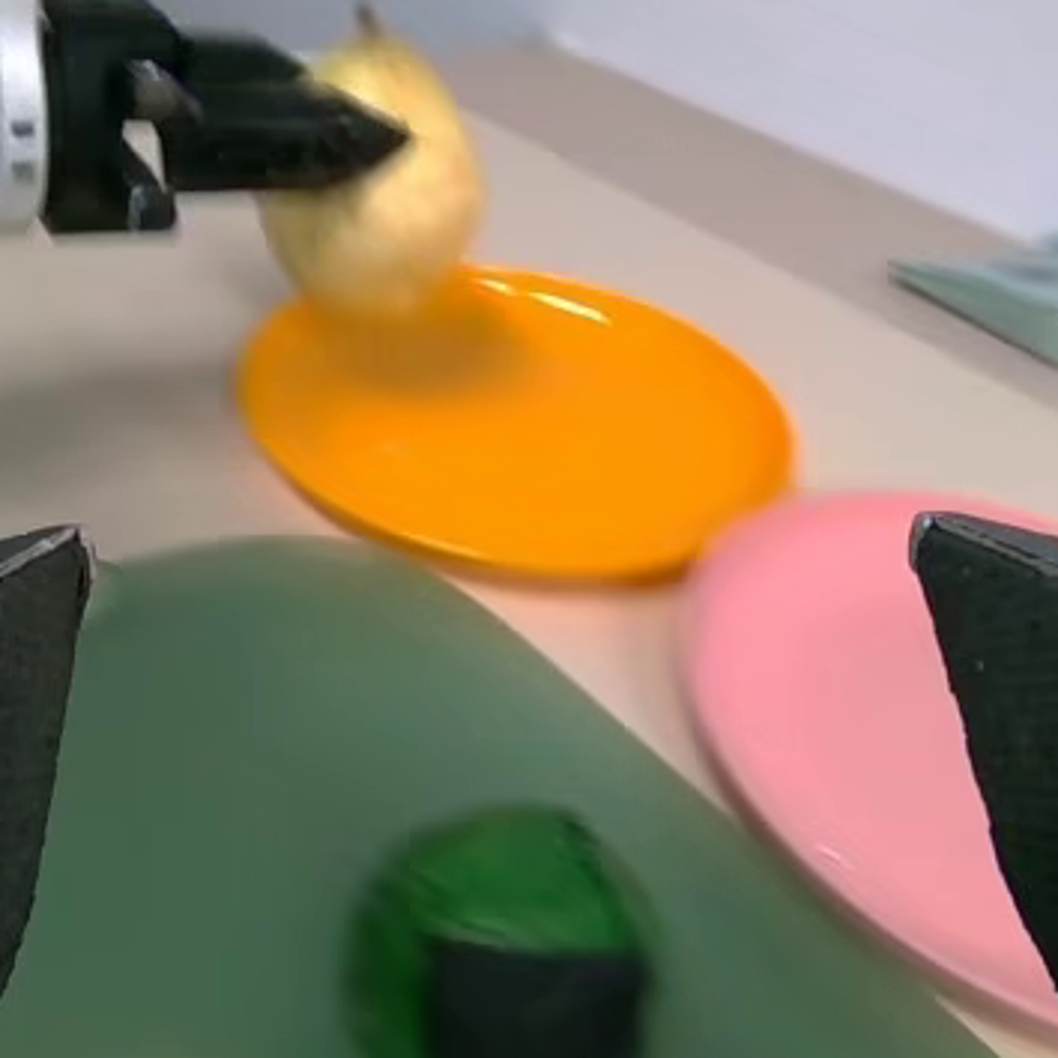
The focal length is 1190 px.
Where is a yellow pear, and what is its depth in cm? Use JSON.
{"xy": [372, 246], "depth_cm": 37.4}
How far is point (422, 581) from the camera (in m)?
0.353
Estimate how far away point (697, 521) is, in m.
0.383
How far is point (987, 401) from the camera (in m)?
0.500
